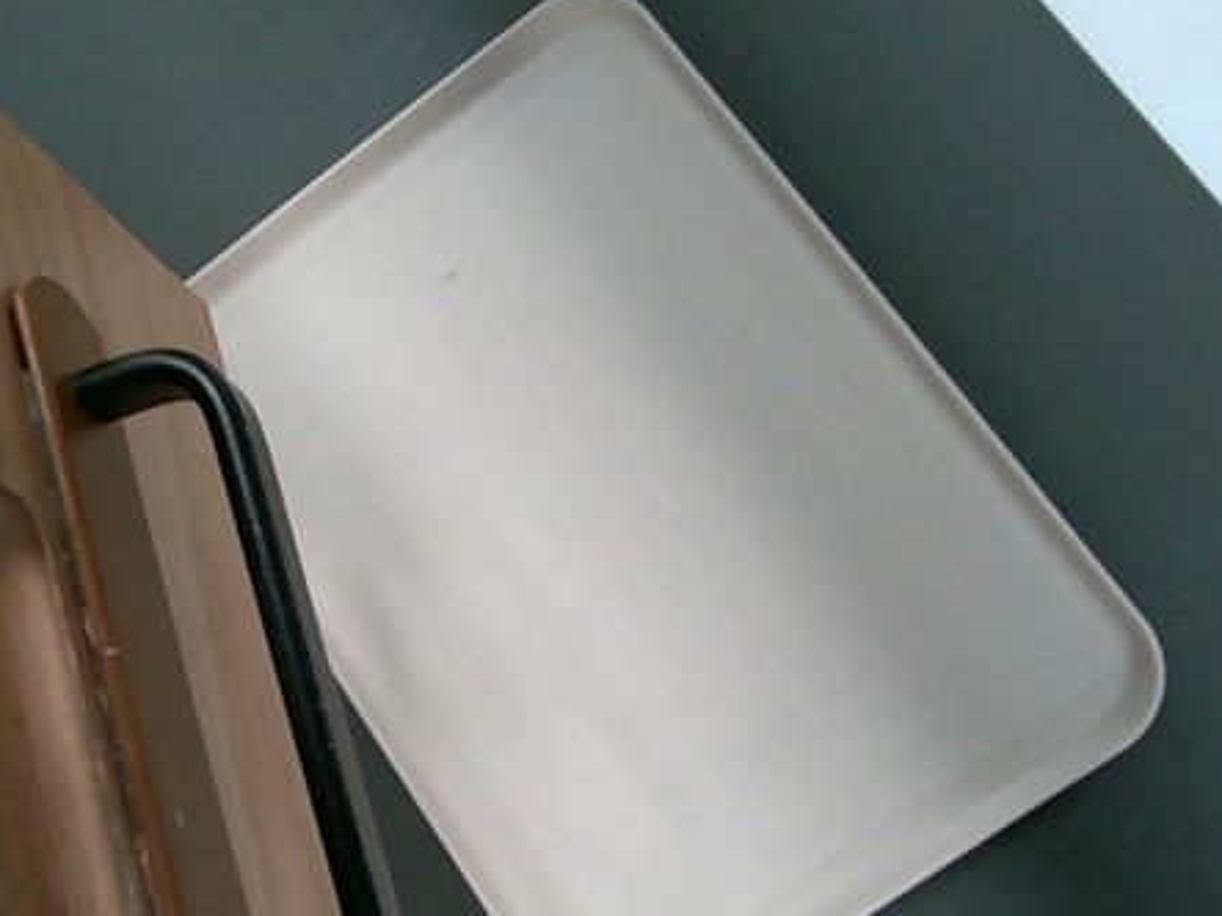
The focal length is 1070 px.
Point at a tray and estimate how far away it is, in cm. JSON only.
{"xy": [715, 633], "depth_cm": 42.9}
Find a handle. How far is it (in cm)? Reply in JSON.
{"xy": [133, 384], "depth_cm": 19.2}
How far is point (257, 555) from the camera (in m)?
0.18
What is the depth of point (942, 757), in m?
0.41
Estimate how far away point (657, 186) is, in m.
0.45
